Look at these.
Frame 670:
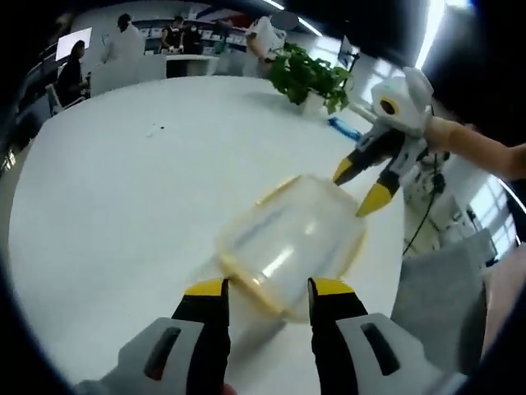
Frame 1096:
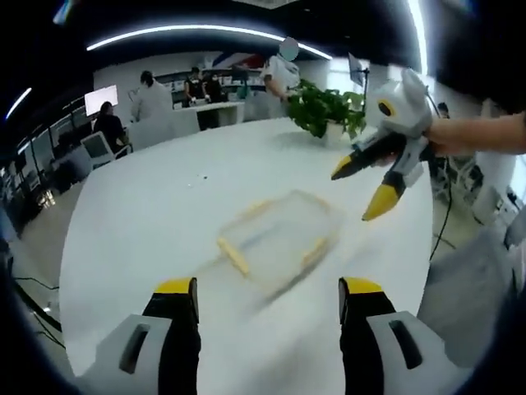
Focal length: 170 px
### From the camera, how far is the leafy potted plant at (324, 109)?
615 millimetres.

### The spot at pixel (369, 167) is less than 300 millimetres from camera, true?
No.

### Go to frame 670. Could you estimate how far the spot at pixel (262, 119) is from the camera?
506 millimetres.

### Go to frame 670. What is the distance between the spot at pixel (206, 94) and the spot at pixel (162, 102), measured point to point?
184 millimetres.

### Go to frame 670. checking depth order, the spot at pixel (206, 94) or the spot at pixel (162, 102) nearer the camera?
The spot at pixel (162, 102).

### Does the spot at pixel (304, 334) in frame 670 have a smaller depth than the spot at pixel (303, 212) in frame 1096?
Yes.

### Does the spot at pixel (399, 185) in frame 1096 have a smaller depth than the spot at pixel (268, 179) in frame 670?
Yes.

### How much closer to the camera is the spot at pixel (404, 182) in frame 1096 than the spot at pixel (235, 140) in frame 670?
209 millimetres.

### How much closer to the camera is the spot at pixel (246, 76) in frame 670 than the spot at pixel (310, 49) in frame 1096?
2352 millimetres.

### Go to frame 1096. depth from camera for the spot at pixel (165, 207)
364 millimetres.

